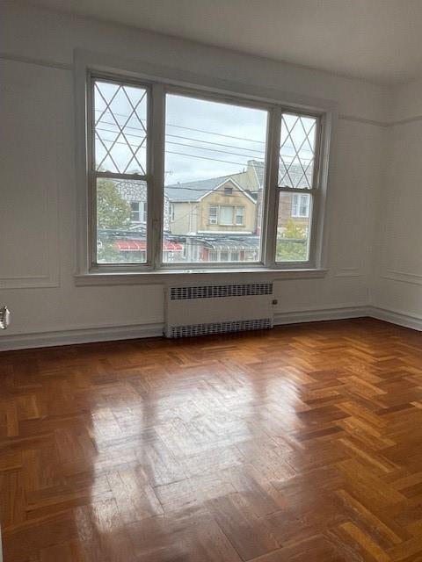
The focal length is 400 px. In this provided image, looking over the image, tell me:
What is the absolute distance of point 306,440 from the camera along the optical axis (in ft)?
7.54

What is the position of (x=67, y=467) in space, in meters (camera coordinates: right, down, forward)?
(-0.70, 0.91, 1.97)

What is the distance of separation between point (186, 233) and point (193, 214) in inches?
8.3

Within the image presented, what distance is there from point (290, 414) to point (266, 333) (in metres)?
1.88

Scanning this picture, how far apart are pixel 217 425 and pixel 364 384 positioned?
135 cm

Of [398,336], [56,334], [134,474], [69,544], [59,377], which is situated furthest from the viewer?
[398,336]

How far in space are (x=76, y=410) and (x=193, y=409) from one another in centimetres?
74

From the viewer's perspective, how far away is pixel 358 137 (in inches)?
195

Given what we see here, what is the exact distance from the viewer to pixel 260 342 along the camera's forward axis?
4117 mm

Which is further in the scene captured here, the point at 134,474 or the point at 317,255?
the point at 317,255

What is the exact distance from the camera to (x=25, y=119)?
339 cm

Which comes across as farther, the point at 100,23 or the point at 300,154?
the point at 300,154

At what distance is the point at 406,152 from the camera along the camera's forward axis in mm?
4941

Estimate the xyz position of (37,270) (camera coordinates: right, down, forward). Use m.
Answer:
(-1.55, -0.09, 3.60)

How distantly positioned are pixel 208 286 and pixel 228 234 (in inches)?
26.2

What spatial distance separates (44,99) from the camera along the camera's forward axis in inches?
135

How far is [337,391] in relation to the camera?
2.98m

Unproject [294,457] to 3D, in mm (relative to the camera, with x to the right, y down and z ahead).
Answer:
(441, 931, 2123)

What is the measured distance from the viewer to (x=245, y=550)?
1.52 meters

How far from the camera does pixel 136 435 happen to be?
7.47 feet

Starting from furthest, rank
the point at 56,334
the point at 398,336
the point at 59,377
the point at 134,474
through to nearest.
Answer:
the point at 398,336 > the point at 56,334 > the point at 59,377 > the point at 134,474

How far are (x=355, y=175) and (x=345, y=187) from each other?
213mm

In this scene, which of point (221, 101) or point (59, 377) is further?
point (221, 101)
